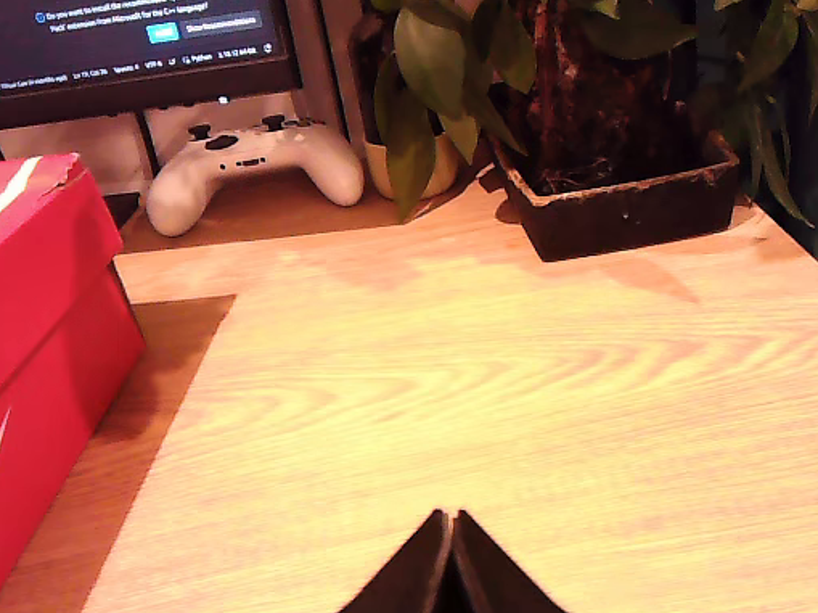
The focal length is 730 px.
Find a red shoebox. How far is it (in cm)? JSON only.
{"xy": [28, 333], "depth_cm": 30.7}
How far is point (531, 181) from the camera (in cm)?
47.9
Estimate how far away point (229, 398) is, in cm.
37.3
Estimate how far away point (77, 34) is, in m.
0.397
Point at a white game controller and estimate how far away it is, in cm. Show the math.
Position in the image: (306, 143)
Edges: (152, 187), (351, 152)
Apparent span = √((351 − 152)² + (187 − 152)²) = 202 px
Physical span ≈ 14.7 cm
Depth = focal length × physical span / apparent span = 730 × 14.7 / 202 = 53.1 cm
